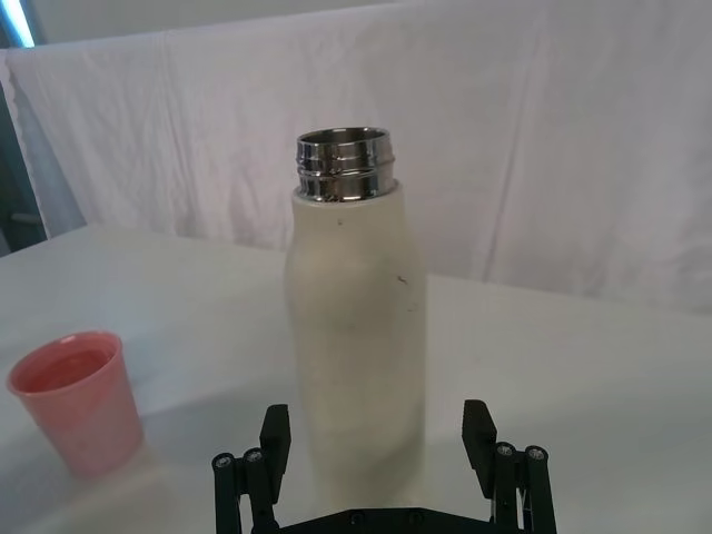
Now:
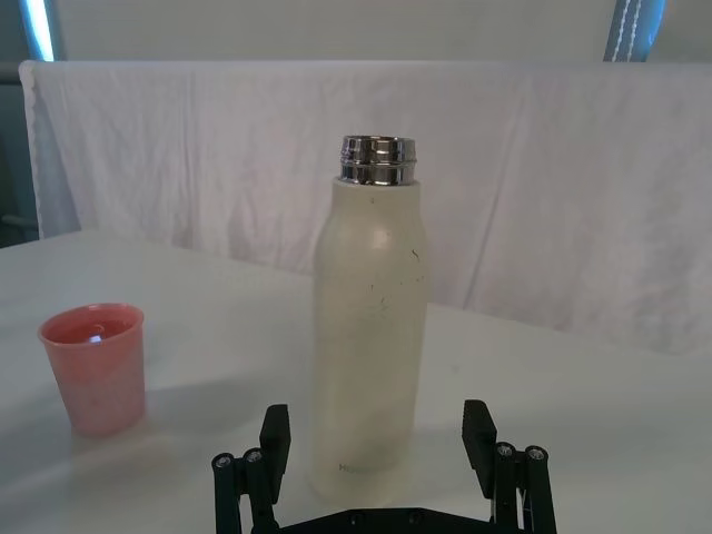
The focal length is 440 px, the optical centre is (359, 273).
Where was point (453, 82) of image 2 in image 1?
[453, 24]
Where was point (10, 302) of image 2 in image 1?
[11, 318]
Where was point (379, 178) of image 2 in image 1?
[348, 191]
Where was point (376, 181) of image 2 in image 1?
[344, 196]
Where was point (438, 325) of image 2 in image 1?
[456, 304]
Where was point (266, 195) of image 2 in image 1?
[262, 172]
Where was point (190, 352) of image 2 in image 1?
[191, 361]
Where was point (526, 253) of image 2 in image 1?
[550, 213]
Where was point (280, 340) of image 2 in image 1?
[286, 339]
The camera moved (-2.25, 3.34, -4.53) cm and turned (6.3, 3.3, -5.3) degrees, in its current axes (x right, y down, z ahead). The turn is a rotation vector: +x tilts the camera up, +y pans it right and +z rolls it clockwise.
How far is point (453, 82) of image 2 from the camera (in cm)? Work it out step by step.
Same point in image 1: (453, 24)
Lens distortion: small
Without the rotation = (453, 24) rotated by (-6.3, -3.3, 5.3) degrees = (442, 94)
Disparity in y = 94 − 82 = 12 px
Pixels from centre = 94 − 273 = -179 px
Depth = (focal length × move down − pixels from centre × move ahead) ÷ disparity = (440 × 3.34 − (-179) × (-4.53)) ÷ 12 = (1469.6 − 810.87) ÷ 12 = 658.73 ÷ 12 = 54.9 cm
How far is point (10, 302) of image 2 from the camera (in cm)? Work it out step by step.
Same point in image 1: (11, 318)
Lens distortion: small
Without the rotation = (11, 318) rotated by (-6.3, -3.3, 5.3) degrees = (-43, 335)
Disparity in x = -43 − 10 = -53 px
Pixels from centre = -43 − 359 = -402 px
Depth = (focal length × move right − pixels from centre × move ahead) ÷ disparity = (440 × (-2.25) − (-402) × (-4.53)) ÷ (-53) = (-990 − 1821.06) ÷ (-53) = -2811.06 ÷ (-53) = 53.0 cm
